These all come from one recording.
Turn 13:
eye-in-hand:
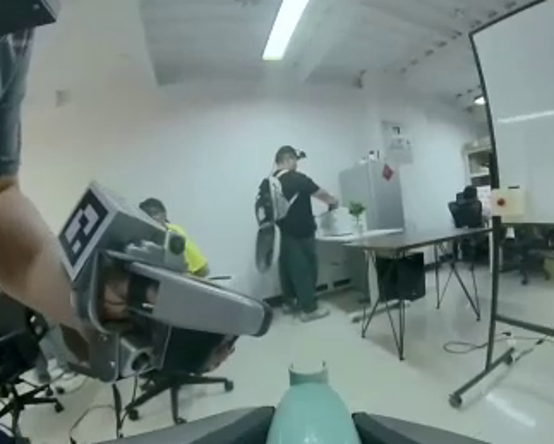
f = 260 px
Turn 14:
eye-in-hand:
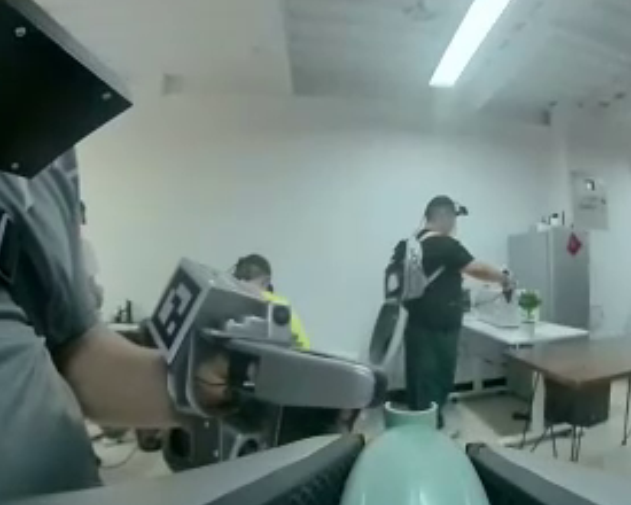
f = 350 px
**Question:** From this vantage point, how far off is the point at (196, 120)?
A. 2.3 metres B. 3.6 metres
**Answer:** B

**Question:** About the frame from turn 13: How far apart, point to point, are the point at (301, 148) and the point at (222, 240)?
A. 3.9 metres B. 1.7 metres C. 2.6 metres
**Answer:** B

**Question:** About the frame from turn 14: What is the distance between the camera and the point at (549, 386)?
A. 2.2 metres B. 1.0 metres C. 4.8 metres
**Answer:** A

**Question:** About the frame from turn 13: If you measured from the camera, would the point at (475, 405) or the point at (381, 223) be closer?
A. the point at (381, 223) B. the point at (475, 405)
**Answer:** B

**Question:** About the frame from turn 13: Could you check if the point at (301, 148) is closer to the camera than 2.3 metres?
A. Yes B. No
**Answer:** B

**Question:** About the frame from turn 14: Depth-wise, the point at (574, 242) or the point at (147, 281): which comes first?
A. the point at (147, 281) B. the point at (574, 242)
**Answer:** B

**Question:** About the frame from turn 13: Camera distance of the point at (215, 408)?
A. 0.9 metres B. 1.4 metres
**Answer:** B

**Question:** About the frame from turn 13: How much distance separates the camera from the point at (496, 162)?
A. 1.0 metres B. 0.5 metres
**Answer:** A

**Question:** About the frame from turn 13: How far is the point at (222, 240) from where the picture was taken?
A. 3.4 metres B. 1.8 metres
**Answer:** A

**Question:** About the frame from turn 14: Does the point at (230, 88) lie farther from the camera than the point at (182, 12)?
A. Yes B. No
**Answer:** A

